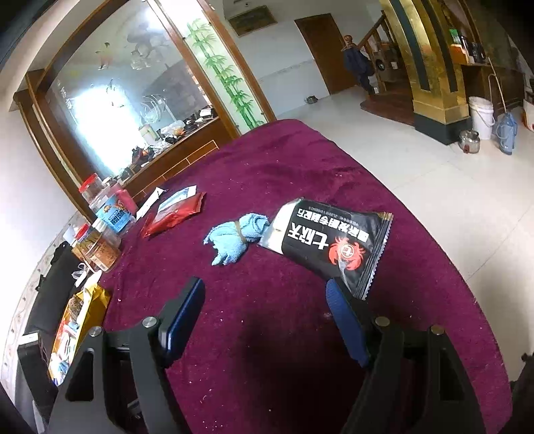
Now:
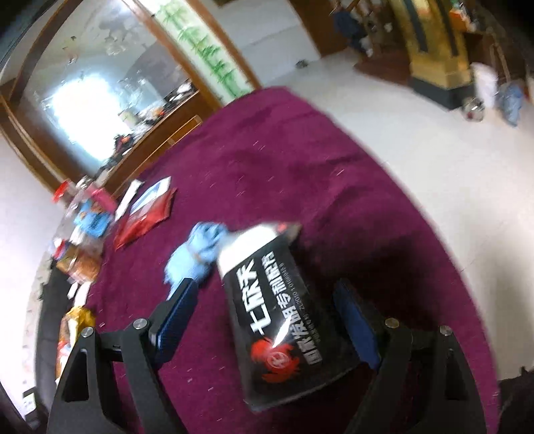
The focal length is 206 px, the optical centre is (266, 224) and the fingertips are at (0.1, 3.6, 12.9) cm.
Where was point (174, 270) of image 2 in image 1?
[218, 240]
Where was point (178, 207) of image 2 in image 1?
[209, 205]
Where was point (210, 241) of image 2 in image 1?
[250, 221]
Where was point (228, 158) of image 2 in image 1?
[256, 170]
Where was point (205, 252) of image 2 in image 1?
[246, 228]
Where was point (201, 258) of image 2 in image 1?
[243, 233]
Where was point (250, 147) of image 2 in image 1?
[274, 163]
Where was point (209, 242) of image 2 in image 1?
[249, 221]
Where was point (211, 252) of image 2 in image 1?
[251, 228]
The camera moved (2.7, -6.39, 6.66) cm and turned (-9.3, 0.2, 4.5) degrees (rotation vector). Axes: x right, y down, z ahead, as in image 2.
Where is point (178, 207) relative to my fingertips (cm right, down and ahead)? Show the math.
Same point in image 1: (209, 205)
Lens distortion: small
Without the rotation = (209, 205) rotated by (9.3, -0.2, -4.5) degrees = (204, 175)
Shift in y = 175 − 207 = -32 px
Pixels from centre = 175 − 224 = -49 px
Depth = (focal length × move down − pixels from centre × move ahead) / shift = (206 × (-6.39) − (-49) × 6.66) / (-32) = (-1316.34 − (-326.34)) / (-32) = -990 / (-32) = 30.9 cm
Right of the camera ≈ -14.0 cm
Down from the camera ≈ -2.8 cm
Offset = (right, down, depth) − fingertips = (-14.0, -2.8, 30.9) − (0.1, 3.6, 12.9) = (-14.1, -6.4, 18.0) cm
Would closing now pinch that exact spot? no
